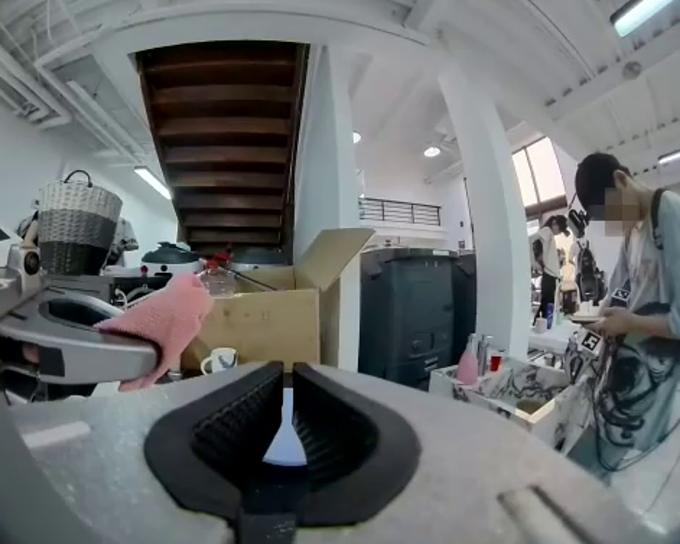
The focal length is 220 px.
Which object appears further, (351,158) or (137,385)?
(351,158)

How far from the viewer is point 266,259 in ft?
5.310

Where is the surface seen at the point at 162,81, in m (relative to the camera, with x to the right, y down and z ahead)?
(-1.273, -1.485, 0.956)

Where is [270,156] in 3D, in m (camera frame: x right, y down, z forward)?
(-0.592, -1.050, 1.744)

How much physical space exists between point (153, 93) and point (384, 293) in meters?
2.236

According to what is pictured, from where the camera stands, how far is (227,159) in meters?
1.627

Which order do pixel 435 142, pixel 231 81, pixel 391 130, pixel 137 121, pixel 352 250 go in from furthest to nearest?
1. pixel 435 142
2. pixel 391 130
3. pixel 137 121
4. pixel 231 81
5. pixel 352 250

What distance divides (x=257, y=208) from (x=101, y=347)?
7.548 feet

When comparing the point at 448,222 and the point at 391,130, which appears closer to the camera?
the point at 391,130

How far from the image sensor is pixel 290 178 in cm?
196.7

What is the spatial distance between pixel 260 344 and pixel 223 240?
7.202 feet

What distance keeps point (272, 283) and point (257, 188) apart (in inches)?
50.61

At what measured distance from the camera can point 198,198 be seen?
1.925 m

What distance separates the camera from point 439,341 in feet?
3.804

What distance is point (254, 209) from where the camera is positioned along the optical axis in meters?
2.196

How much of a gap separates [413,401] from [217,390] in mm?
68

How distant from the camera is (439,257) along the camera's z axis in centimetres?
119.4

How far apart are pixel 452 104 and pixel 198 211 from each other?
261.3 cm

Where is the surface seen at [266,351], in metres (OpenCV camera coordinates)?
(-0.227, 0.259, 0.652)

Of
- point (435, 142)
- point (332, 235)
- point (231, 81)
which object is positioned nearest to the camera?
point (332, 235)

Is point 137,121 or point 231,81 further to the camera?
point 137,121

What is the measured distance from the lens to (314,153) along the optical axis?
149.1cm

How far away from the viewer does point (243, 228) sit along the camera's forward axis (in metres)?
2.424
